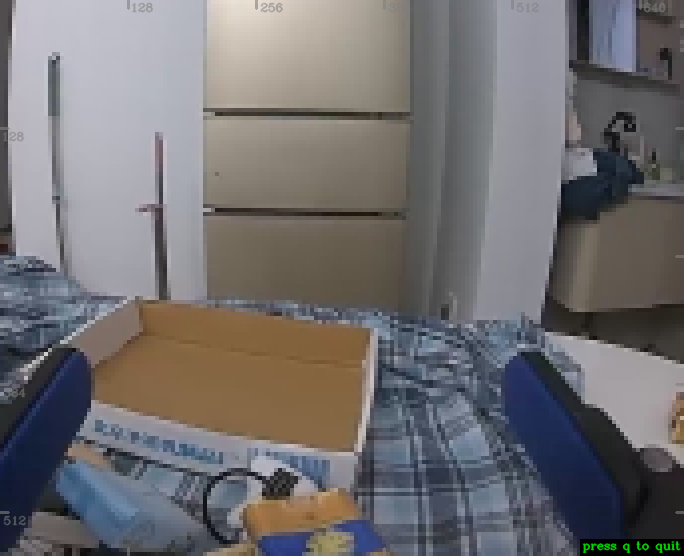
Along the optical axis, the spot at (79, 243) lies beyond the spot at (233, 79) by 2.0 feet.
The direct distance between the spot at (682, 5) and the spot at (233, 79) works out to 6.5 feet.
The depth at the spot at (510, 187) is 4.3 feet.
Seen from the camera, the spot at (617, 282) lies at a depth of 4.7 feet.
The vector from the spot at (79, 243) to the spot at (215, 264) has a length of 2.7 feet.
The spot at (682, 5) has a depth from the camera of 5.1 feet.
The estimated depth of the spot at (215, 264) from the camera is 4.1 feet.
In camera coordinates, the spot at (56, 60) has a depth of 4.8 feet.
